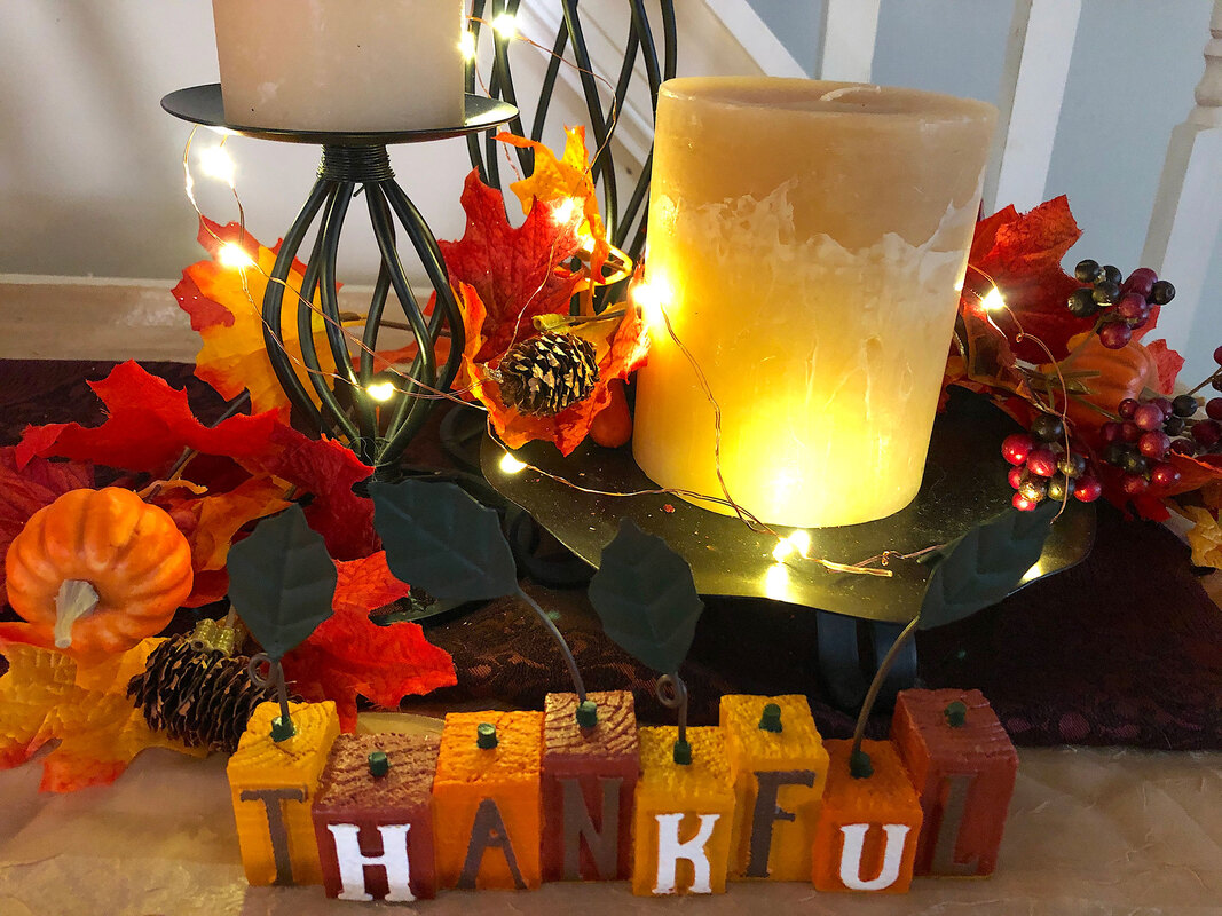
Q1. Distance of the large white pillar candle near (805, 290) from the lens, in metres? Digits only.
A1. 0.550

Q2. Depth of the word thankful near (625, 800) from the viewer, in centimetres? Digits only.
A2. 48.0

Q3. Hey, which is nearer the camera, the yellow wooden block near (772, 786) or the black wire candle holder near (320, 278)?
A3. yellow wooden block

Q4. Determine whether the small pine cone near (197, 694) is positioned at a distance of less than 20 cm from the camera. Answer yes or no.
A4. No

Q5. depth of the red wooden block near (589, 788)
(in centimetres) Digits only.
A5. 47.7

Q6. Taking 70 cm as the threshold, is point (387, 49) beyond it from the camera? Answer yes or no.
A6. No

